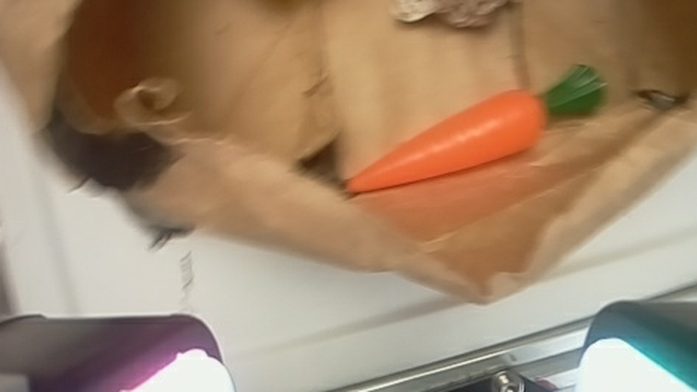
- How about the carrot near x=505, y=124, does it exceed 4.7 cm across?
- no
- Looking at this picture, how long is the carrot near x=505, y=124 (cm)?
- 9.6 cm
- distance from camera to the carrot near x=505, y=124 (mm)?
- 234 mm
